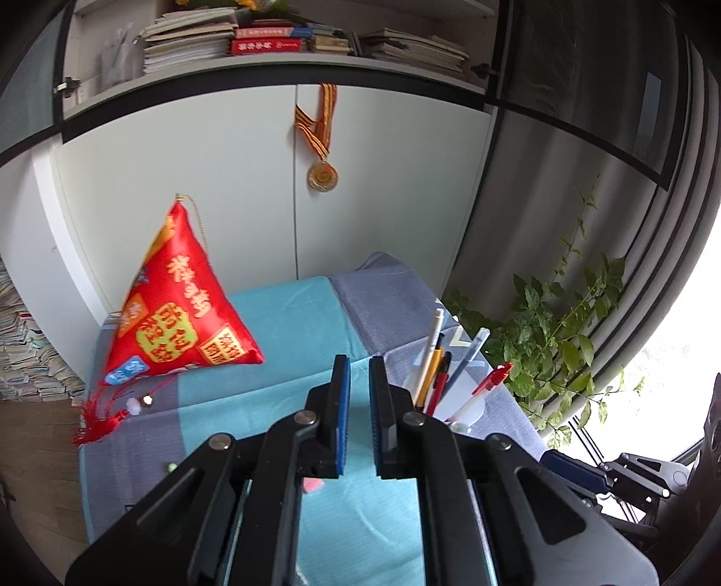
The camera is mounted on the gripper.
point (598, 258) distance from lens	482 millimetres
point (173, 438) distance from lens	226 millimetres
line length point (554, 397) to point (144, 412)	955 millimetres
